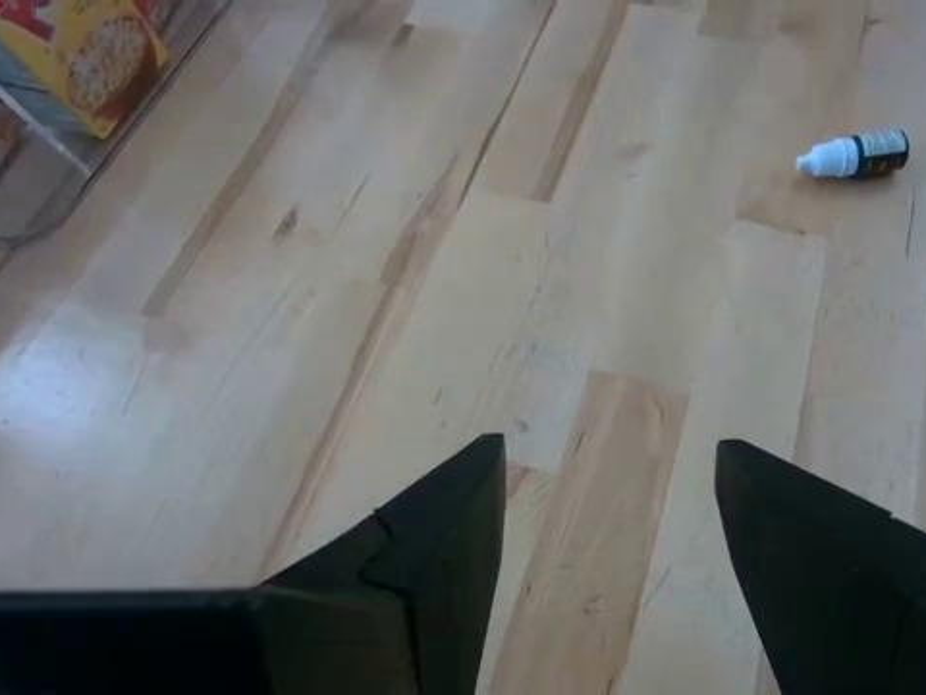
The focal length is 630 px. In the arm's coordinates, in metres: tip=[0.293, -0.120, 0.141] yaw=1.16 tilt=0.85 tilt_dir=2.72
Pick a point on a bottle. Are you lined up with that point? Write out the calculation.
Bottle: at (865, 155)
Going straight down, the gripper lands at: (583, 583)
Offset right in the image ≈ 0.132 m
Offset up in the image ≈ 0.180 m
Image right, in the arm's axes = (cos(yaw), sin(yaw)) = (cos(1.16), sin(1.16)) = (0.399, 0.917)
Image up, in the arm's axes = (-sin(yaw), cos(yaw)) = (-0.917, 0.399)
Move = offset right * image right + offset up * image up = 0.132 * (0.399, 0.917) + 0.180 * (-0.917, 0.399) = (-0.112, 0.193) m
New position = tip + move = (0.293, -0.120) + (-0.112, 0.193) = (0.181, 0.073) m
Length of the move = sqrt((-0.112)^2 + 0.193^2) = 0.223 m
Lined up (within 0.02 m)? 0.223 >= 0.02, so no
